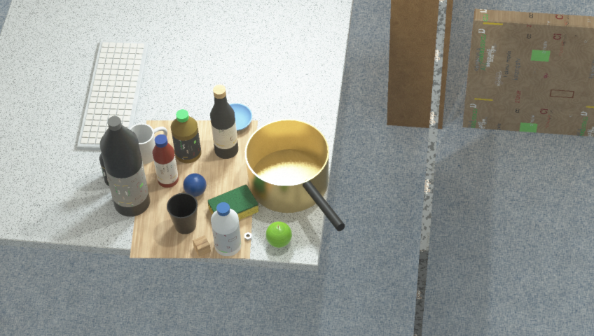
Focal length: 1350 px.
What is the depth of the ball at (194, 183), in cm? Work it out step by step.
Actual size ≈ 5.5 cm
Endpoints: (184, 179), (205, 189)
Apparent size = √((205 − 184)² + (189 − 179)²) = 23 px
Depth = focal length × actual size / apparent size = 1350 × 5.5 / 23 = 322.8 cm
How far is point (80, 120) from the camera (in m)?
3.423
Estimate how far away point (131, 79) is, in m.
3.477
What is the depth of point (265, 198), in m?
3.204
